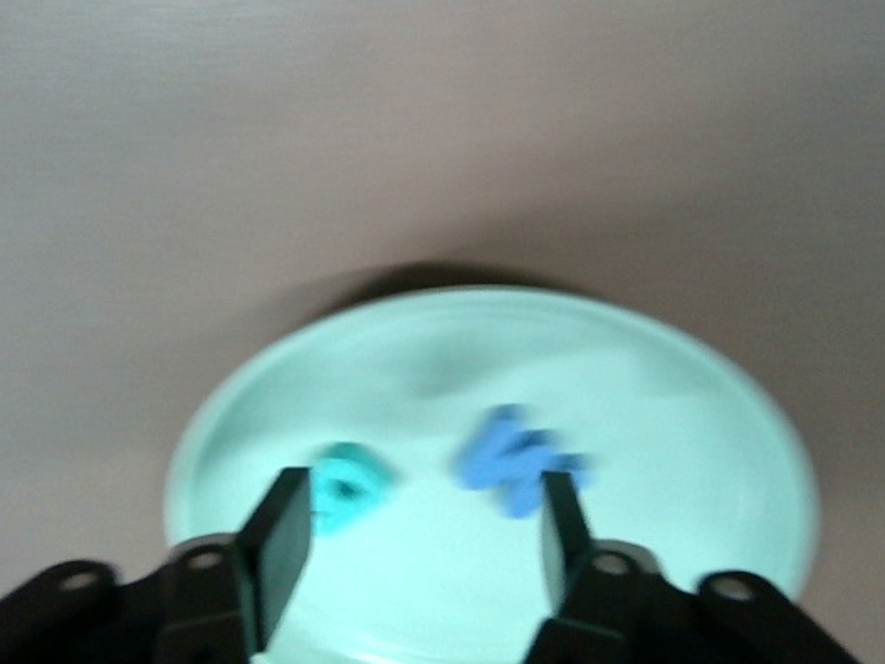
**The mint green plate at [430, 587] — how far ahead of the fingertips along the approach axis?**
79 mm

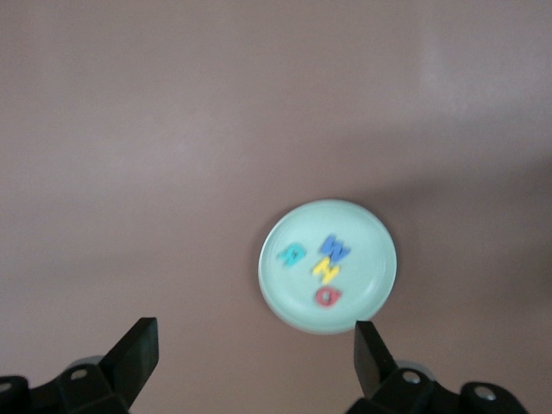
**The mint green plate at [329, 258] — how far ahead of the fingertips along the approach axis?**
336 mm

